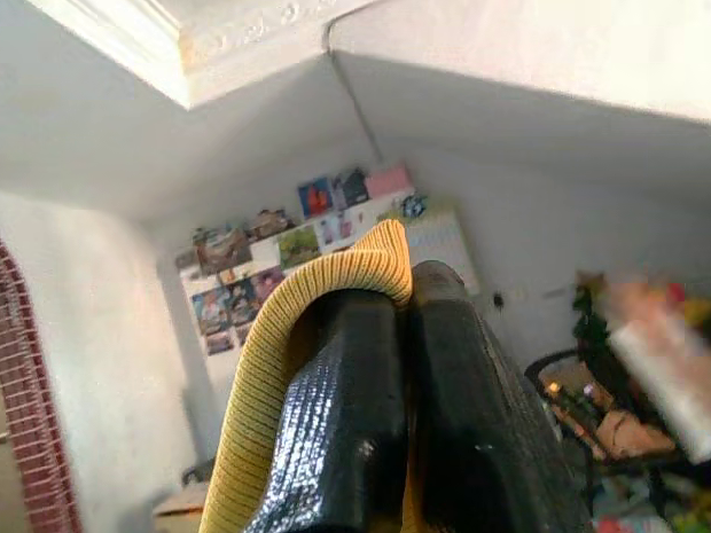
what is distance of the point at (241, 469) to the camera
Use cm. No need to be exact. Around 7 centimetres.
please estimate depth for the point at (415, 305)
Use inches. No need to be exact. It's about 3 inches away.
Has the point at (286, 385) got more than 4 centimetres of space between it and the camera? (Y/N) Y.
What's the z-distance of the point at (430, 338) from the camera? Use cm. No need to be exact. Looks like 7 centimetres.
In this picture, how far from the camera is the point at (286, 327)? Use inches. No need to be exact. The camera is 3 inches from the point at (286, 327).
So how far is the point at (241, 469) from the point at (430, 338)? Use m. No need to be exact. I get 0.04 metres.
